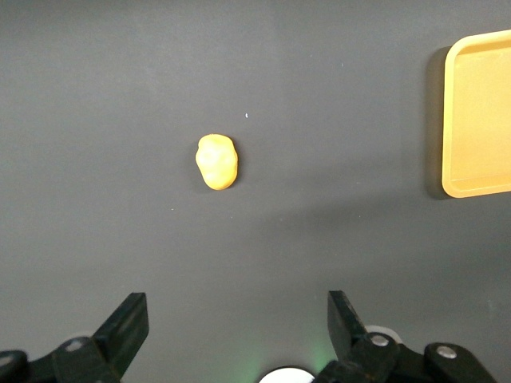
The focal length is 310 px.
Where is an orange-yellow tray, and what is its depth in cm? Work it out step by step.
Location: (476, 163)
Edges: (476, 35), (476, 195)
Size in pixels = 195 - 35 = 160 px
True size ~ 26.5 cm
Depth = focal length * true size / size in pixels = 310 * 26.5 / 160 = 51.3 cm
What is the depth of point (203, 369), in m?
0.679
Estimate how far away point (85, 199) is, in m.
0.570
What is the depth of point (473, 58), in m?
0.506
